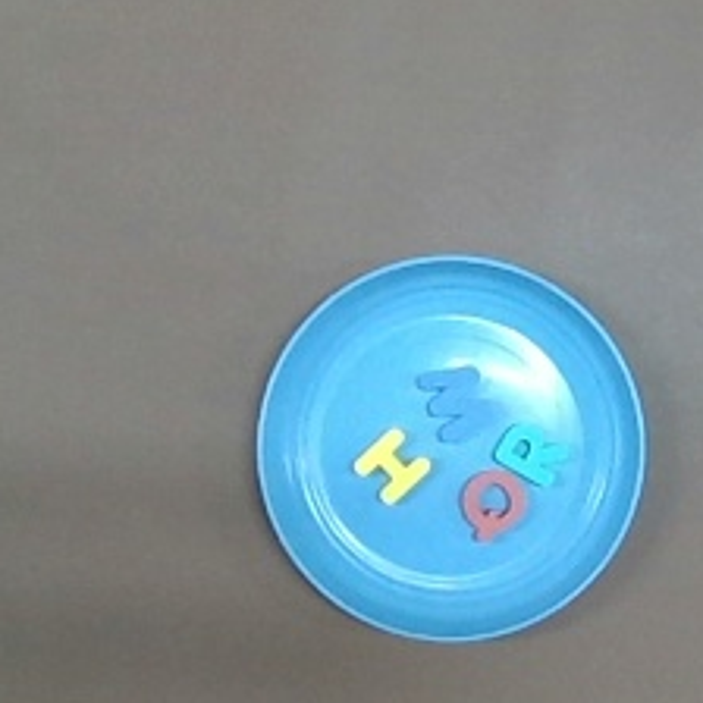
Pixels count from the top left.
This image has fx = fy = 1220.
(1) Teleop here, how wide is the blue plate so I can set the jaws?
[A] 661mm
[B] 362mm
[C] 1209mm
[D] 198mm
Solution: [D]
